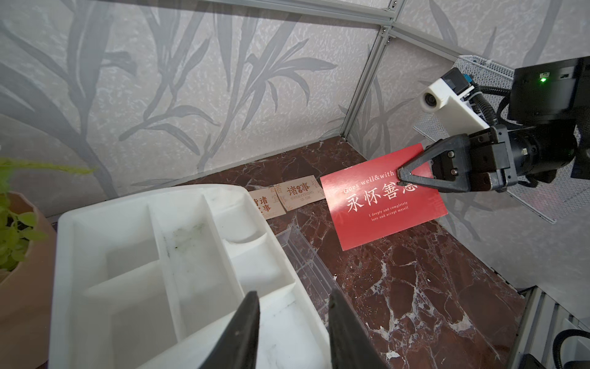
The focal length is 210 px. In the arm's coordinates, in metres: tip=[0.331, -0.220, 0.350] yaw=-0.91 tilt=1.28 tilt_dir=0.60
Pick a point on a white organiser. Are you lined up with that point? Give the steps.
White organiser: pixel (163, 255)
Spot straight below the gripper: (265, 355)
Gap right in the picture ≈ -0.099 m
Gap up in the picture ≈ 0.055 m
Picture right, in the arm's axes = (cos(yaw), sin(yaw)) = (cos(-0.91), sin(-0.91)) = (0.614, -0.790)
Picture up, in the arm's axes = (-sin(yaw), cos(yaw)) = (0.790, 0.614)
Move = gap right * picture right + gap up * picture up = -0.099 * (0.614, -0.790) + 0.055 * (0.790, 0.614) = (-0.017, 0.112) m
New position = tip + move = (0.331, -0.220) + (-0.017, 0.112) = (0.314, -0.108) m
Length of the move = sqrt((-0.017)^2 + 0.112^2) = 0.113 m
Lined up (within 0.02 m)? 0.113 >= 0.02, so no
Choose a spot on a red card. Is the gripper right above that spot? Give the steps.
Red card: pixel (375, 208)
Spot straight below the gripper: (265, 355)
Gap right in the picture ≈ 0.128 m
Gap up in the picture ≈ 0.141 m
Picture right, in the arm's axes = (cos(yaw), sin(yaw)) = (cos(-0.91), sin(-0.91)) = (0.614, -0.790)
Picture up, in the arm's axes = (-sin(yaw), cos(yaw)) = (0.790, 0.614)
Move = gap right * picture right + gap up * picture up = 0.128 * (0.614, -0.790) + 0.141 * (0.790, 0.614) = (0.190, -0.015) m
New position = tip + move = (0.331, -0.220) + (0.190, -0.015) = (0.521, -0.235) m
Length of the move = sqrt(0.190^2 + (-0.015)^2) = 0.191 m
Lined up (within 0.02 m)? 0.191 >= 0.02, so no
